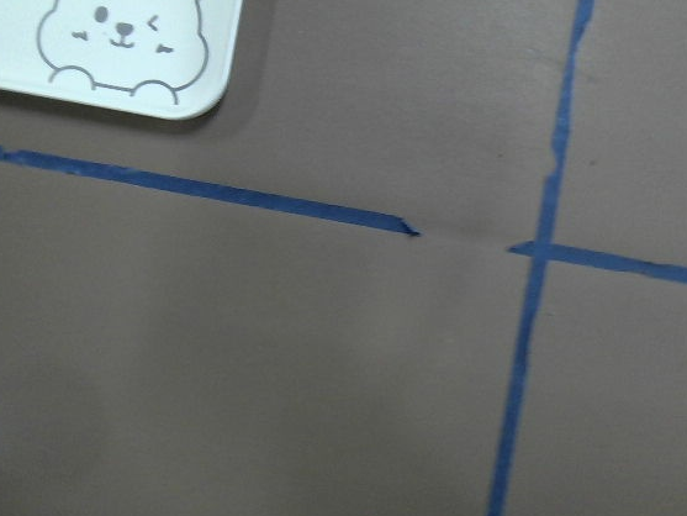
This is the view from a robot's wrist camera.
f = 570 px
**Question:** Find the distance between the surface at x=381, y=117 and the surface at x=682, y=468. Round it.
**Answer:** 0.28 meters

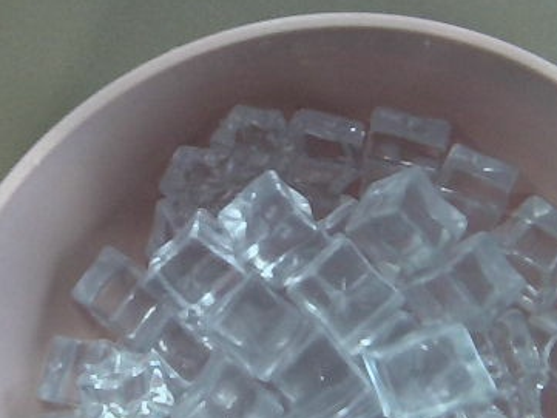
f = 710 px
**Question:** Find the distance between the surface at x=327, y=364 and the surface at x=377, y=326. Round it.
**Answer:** 0.02 meters

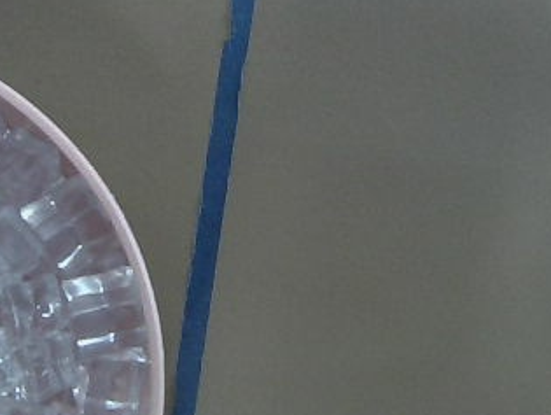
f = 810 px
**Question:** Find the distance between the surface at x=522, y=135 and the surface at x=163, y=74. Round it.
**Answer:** 0.14 meters

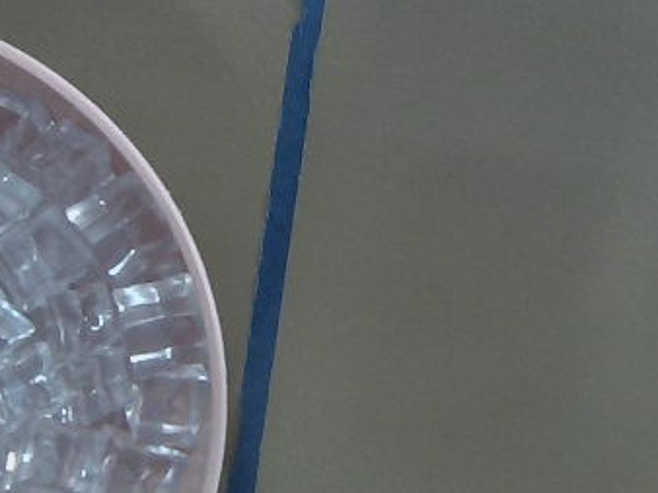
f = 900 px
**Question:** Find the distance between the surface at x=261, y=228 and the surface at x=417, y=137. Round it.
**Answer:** 0.06 meters

